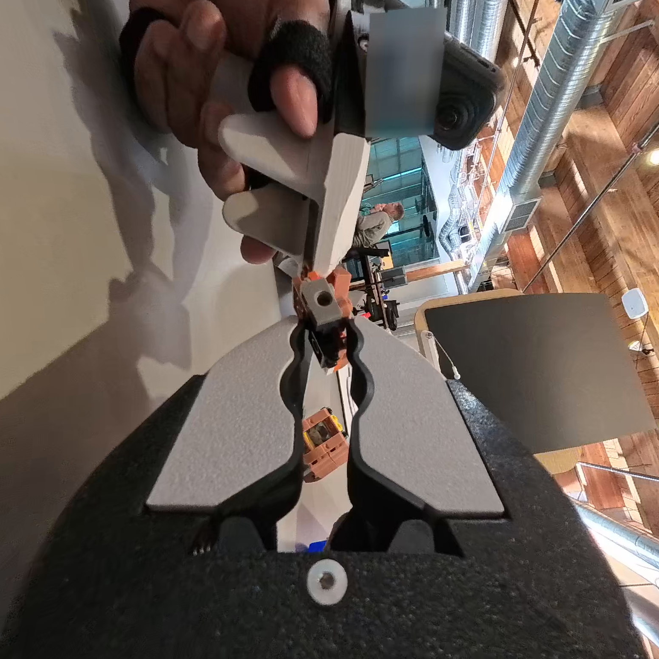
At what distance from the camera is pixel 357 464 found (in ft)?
0.233

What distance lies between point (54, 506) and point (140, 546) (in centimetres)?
6.3

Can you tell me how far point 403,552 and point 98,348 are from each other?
120 millimetres

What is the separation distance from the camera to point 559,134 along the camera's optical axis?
132.67 inches

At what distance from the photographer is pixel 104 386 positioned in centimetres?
12.1

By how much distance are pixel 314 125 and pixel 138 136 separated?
0.097 metres

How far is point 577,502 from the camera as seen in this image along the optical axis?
4341 millimetres

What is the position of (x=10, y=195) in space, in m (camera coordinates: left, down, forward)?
(0.097, -0.040, 0.105)

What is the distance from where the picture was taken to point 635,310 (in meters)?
3.101

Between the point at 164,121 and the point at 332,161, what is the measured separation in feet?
0.327

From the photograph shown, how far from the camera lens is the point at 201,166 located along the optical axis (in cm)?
17.1

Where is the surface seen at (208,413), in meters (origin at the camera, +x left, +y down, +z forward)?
(0.029, 0.020, 0.082)

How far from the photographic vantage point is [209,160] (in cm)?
16.6

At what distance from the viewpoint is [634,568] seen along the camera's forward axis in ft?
10.974

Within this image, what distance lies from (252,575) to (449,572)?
2.9 cm

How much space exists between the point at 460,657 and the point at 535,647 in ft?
0.033

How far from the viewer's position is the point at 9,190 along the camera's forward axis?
10.5cm

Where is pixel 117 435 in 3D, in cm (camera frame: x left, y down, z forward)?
(7.6, 3.8, 12.0)
